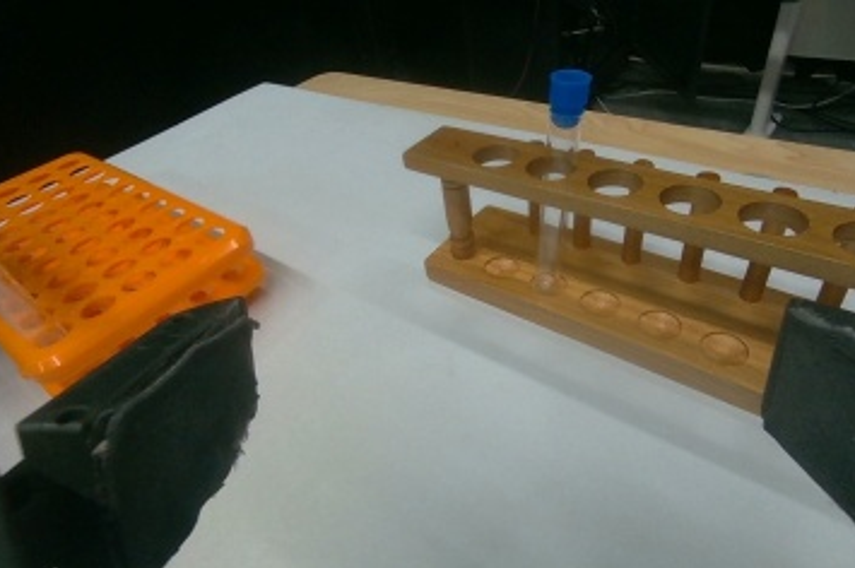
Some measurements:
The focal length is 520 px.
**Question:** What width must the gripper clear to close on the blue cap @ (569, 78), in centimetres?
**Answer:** 1.5 centimetres or so.

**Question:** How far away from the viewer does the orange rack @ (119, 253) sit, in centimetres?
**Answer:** That's 29.8 centimetres.

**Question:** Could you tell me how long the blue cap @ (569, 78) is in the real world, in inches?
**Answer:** I'd put the blue cap @ (569, 78) at 0.9 inches.

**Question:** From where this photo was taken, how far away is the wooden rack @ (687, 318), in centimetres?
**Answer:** Looks like 25.0 centimetres.

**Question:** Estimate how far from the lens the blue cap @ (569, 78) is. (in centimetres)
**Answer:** Estimated at 21.0 centimetres.

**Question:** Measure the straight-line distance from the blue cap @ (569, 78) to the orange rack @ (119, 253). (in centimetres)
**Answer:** 26.2 centimetres

